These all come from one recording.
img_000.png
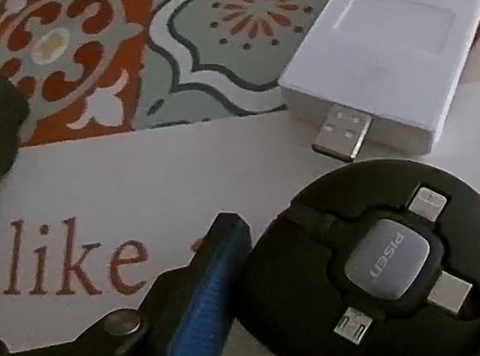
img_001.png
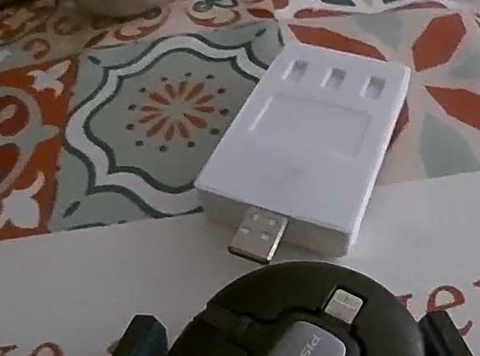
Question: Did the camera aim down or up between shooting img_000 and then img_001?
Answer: up

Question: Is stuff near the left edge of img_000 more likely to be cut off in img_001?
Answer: yes

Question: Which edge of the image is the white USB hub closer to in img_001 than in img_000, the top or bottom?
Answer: bottom

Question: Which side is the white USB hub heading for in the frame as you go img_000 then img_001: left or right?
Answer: left

